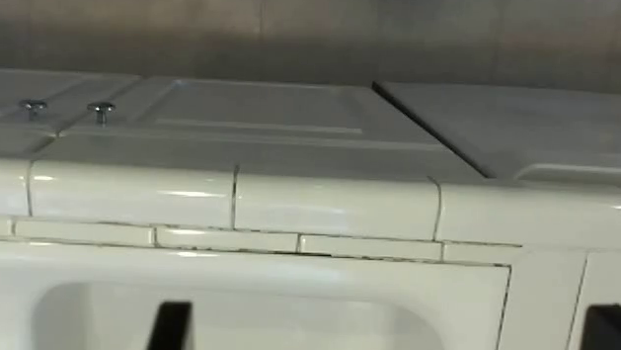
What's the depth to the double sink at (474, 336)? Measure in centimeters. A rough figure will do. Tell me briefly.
The z-distance from the camera to the double sink at (474, 336) is 59cm.
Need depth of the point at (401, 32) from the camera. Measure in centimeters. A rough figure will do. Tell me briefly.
The point at (401, 32) is at a depth of 121cm.
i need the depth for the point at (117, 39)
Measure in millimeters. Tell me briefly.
Measured from the camera, the point at (117, 39) is 1199mm away.
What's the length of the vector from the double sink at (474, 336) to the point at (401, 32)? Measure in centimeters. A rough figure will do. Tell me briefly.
Between the double sink at (474, 336) and the point at (401, 32), the distance is 72cm.
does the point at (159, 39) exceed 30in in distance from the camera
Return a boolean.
true
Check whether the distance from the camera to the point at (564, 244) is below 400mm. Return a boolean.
false
